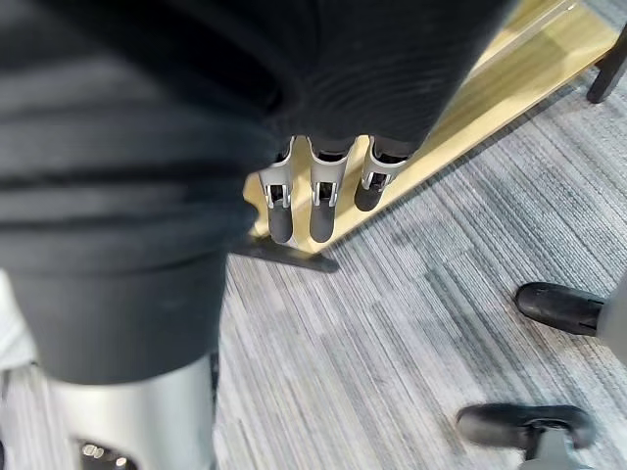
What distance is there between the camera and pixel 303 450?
2.016 feet

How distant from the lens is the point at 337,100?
6.6 cm

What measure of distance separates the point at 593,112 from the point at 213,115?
2.179 ft

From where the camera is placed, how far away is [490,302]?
500mm

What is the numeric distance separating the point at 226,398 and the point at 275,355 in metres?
0.18

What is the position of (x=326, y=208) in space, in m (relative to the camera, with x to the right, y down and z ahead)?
(0.012, -0.022, 0.166)

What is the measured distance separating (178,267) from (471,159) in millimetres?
606

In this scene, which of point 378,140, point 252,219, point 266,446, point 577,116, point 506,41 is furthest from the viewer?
point 266,446

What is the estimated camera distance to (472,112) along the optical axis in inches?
17.84

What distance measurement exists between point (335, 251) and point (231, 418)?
471 mm

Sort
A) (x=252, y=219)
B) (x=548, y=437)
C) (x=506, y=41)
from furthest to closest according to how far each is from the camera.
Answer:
(x=548, y=437), (x=506, y=41), (x=252, y=219)

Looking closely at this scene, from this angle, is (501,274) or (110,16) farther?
(501,274)

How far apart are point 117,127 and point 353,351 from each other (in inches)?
23.97

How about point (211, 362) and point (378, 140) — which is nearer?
point (211, 362)

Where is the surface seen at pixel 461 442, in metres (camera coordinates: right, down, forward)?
(0.264, 0.329, 0.494)

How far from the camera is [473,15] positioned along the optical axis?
0.05m

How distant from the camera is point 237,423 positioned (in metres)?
0.69

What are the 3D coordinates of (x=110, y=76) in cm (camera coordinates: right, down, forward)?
(-2.6, -2.2, 3.9)

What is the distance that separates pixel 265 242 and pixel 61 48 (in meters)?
0.39

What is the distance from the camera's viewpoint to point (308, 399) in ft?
2.05

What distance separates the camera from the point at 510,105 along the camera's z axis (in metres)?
0.43

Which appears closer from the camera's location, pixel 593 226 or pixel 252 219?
pixel 252 219

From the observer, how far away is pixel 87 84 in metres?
0.04
